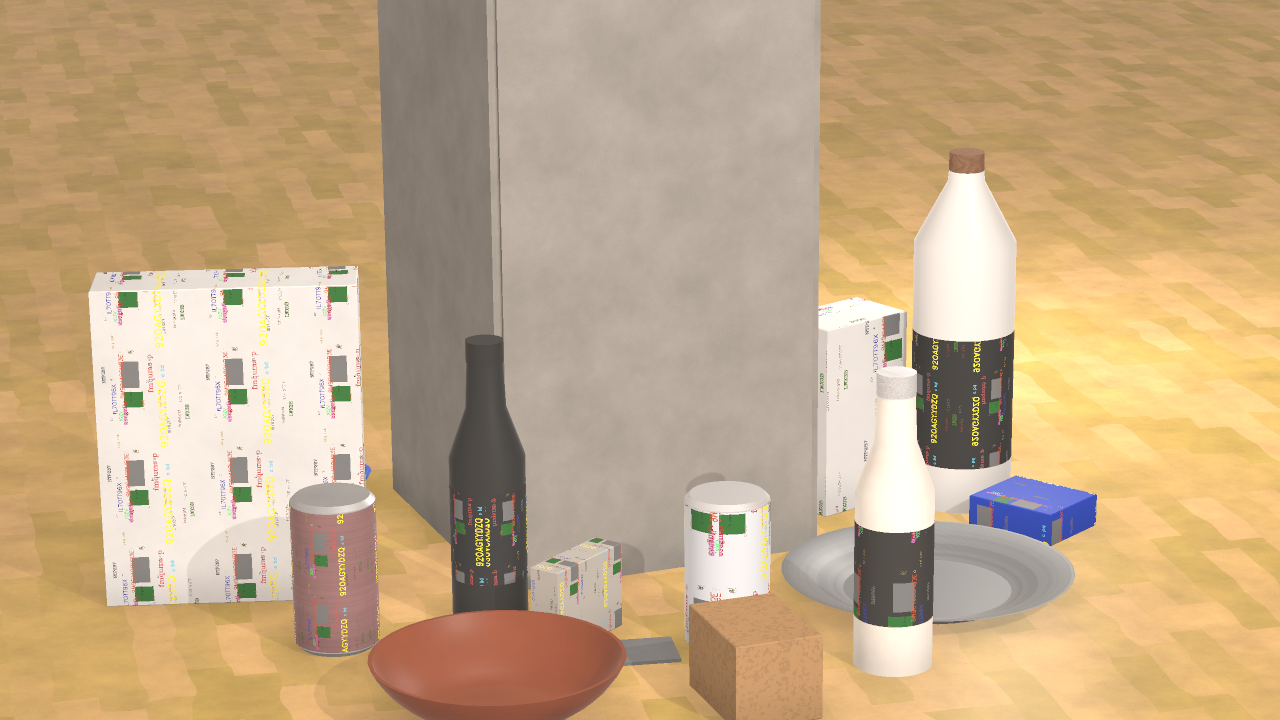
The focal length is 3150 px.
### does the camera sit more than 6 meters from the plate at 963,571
no

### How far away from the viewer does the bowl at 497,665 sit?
roughly 2.37 meters

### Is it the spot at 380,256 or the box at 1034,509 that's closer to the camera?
the box at 1034,509

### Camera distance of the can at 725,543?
roughly 2.39 meters

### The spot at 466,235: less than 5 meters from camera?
yes

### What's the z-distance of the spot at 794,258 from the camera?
roughly 2.57 meters

